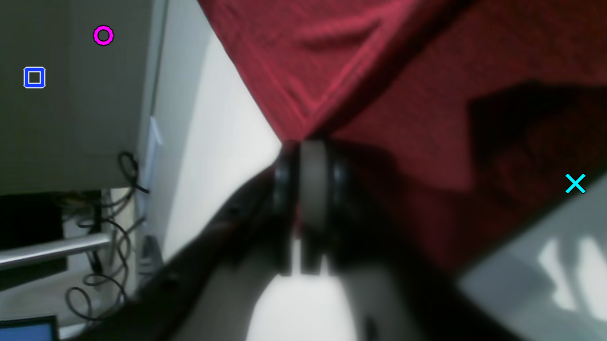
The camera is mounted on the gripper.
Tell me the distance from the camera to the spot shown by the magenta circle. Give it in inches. 19.4 inches
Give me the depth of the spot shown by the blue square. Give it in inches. 19.3 inches
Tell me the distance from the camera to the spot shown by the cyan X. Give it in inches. 3.8 inches
